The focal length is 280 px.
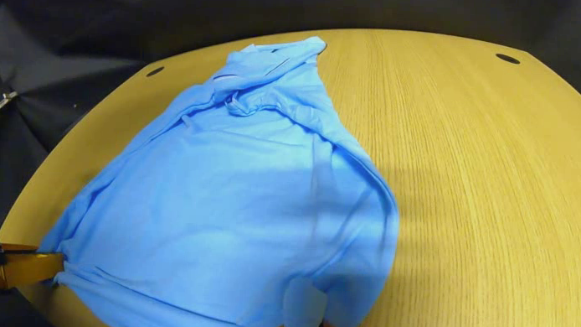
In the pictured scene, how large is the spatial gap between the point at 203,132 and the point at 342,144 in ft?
0.509

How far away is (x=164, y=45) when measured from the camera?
26.35 inches

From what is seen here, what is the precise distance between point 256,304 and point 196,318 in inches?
1.63

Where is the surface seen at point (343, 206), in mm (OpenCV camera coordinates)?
(35, 32, 174)

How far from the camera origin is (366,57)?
378mm

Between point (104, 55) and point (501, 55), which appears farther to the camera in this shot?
point (104, 55)

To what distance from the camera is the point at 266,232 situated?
17.2 centimetres

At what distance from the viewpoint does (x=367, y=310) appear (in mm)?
118

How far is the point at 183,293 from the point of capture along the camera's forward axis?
0.480 feet

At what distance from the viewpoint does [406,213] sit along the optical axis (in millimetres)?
161

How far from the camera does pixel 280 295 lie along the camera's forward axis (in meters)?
0.136

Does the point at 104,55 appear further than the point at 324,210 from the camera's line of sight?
Yes

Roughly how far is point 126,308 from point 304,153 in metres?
0.197

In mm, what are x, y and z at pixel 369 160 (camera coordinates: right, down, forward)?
(60, -4, 199)

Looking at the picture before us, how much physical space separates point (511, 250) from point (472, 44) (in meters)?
0.529

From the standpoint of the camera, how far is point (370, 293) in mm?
126

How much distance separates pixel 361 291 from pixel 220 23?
2.403ft

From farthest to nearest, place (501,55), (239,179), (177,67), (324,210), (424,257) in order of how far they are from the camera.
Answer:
(177,67) > (501,55) > (239,179) > (324,210) > (424,257)

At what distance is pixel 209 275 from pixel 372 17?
64.6 cm

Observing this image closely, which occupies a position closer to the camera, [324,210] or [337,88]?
[324,210]

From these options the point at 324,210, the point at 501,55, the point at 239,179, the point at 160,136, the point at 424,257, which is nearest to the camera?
the point at 424,257

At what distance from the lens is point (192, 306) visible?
0.138m

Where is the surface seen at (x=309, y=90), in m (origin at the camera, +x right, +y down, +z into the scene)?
(0.021, -0.100, 0.311)
